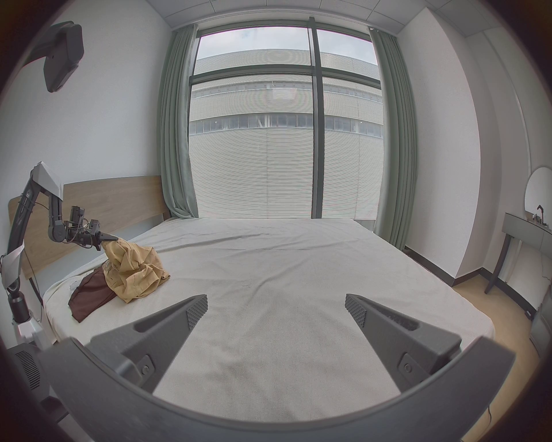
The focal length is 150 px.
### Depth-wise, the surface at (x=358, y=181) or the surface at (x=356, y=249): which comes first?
Out of the surface at (x=358, y=181) and the surface at (x=356, y=249), closest to the camera is the surface at (x=356, y=249).

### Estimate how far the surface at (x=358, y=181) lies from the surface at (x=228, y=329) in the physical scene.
The surface at (x=228, y=329) and the surface at (x=358, y=181) sit about 1.63m from each other.

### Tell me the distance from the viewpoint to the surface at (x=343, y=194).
The z-distance from the camera to the surface at (x=343, y=194) is 1.46m.

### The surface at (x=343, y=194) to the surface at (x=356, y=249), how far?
The distance from the surface at (x=343, y=194) to the surface at (x=356, y=249) is 0.84m.

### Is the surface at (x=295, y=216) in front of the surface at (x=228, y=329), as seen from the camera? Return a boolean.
False

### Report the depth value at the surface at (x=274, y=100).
Along the camera's viewing axis, the surface at (x=274, y=100) is 1.29m out.

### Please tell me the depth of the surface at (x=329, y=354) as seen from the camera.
The camera's distance to the surface at (x=329, y=354) comes out to 0.26m.

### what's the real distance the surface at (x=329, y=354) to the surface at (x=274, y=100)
In the real scene, the surface at (x=329, y=354) and the surface at (x=274, y=100) are separated by 1.88m, point to point.

